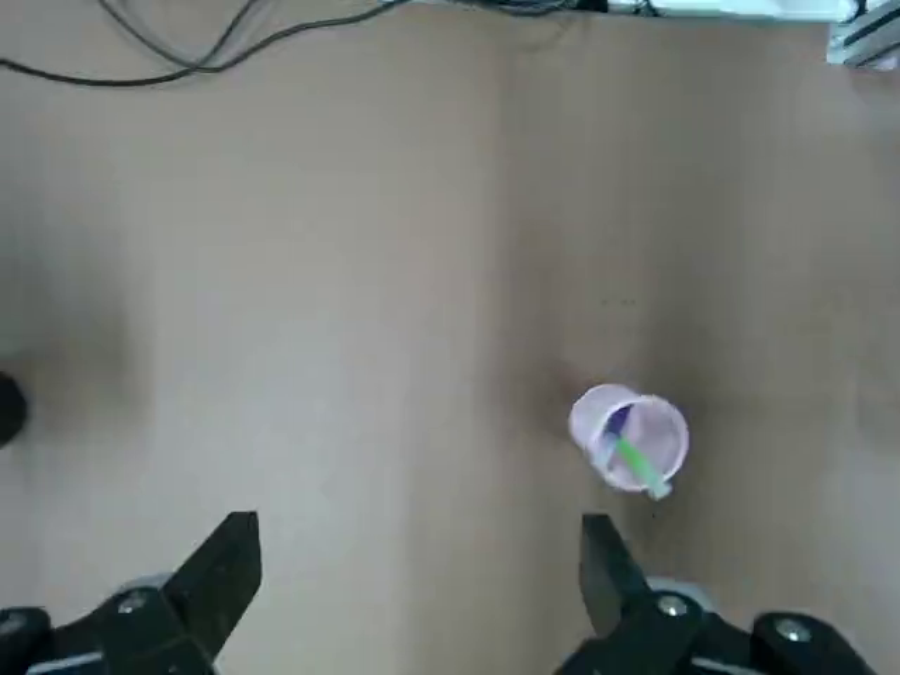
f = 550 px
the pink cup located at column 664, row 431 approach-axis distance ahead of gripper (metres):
0.373
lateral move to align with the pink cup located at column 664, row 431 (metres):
right by 0.210
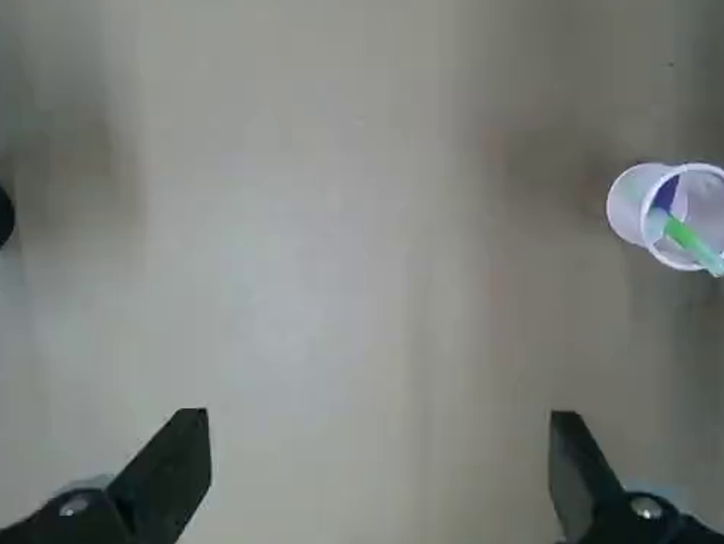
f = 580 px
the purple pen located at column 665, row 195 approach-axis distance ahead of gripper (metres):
0.381
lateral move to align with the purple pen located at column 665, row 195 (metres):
right by 0.231
